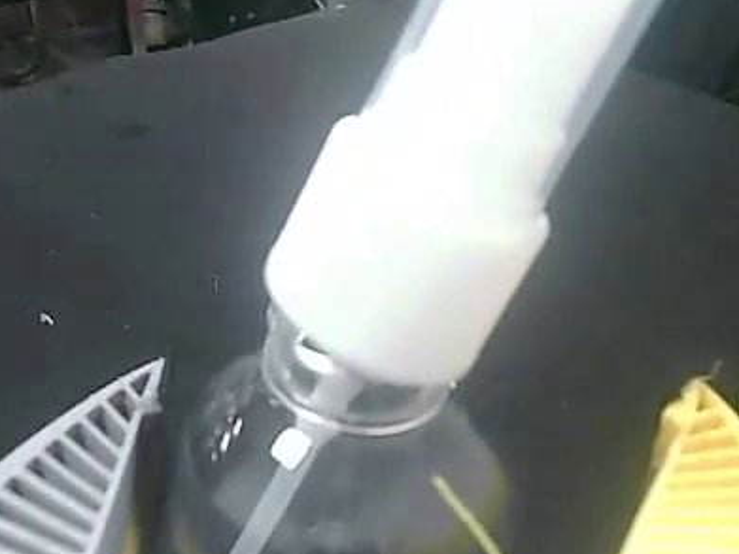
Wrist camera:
Give me the depth of point (x=471, y=396). (in inches) Format: JSON

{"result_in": 9.6}

how far apart point (x=146, y=267) and point (x=172, y=72)
(in inches) Format: JSON

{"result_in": 6.1}

9.1 inches: is point (x=172, y=72) farther than that from the camera? Format: JSON

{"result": true}

How far does the camera sit from point (x=95, y=19) in inches? Format: JSON

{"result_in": 63.8}

Distance from camera: which is greater, point (x=601, y=131) or point (x=600, y=246)? Format: JSON

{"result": "point (x=601, y=131)"}

Where along the depth axis is point (x=36, y=407), counting from the camera in inches? Format: JSON

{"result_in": 8.6}

Guess how far point (x=146, y=267) is from the lens. (in inches) Format: JSON

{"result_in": 10.8}

